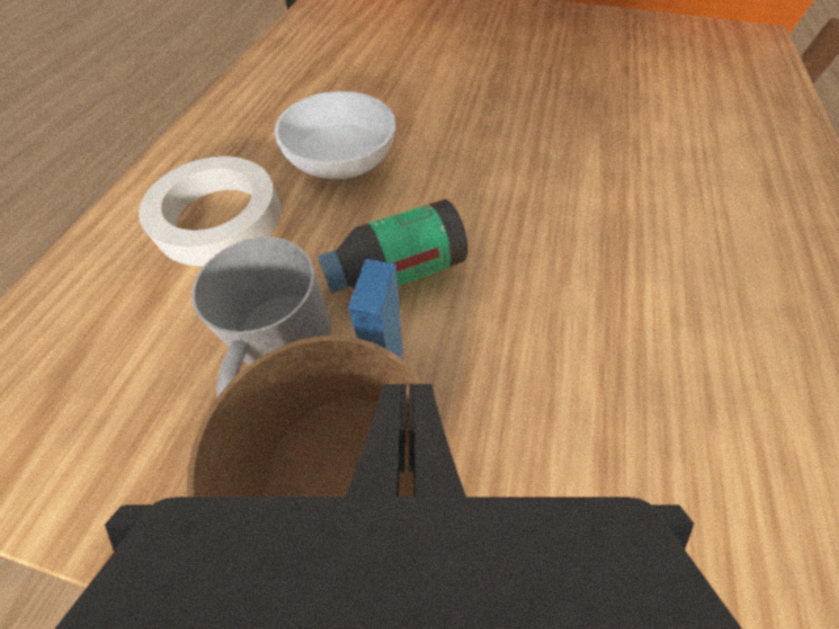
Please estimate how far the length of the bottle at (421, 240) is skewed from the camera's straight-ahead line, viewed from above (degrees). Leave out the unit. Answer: 66
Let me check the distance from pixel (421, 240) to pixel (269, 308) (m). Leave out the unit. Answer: 0.129
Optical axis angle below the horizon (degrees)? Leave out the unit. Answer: 59
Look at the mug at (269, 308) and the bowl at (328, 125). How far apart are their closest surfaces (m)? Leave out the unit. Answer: 0.116
